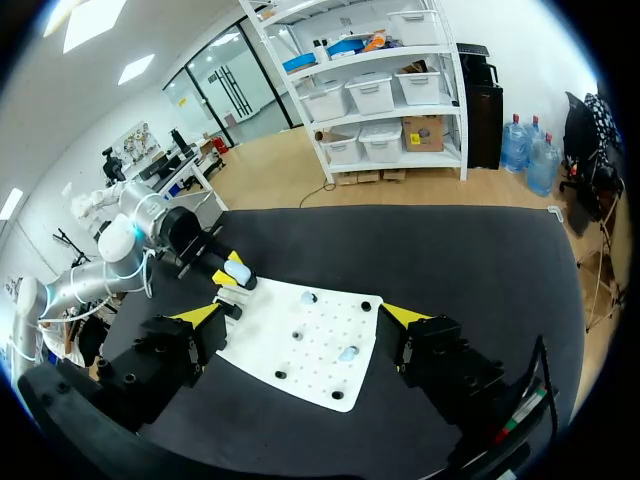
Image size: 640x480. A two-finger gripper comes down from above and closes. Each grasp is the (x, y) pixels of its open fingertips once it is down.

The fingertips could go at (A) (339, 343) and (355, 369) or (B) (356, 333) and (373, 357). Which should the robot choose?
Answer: A

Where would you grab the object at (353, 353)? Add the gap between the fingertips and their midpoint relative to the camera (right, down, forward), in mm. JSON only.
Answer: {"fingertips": [[340, 346], [359, 364]], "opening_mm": 35, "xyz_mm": [50, 147, 221]}

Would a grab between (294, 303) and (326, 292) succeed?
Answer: No

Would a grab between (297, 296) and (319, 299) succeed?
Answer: No

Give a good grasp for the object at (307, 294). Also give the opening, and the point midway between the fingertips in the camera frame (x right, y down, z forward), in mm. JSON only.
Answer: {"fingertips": [[304, 309], [311, 287]], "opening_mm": 36, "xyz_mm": [0, 94, 299]}

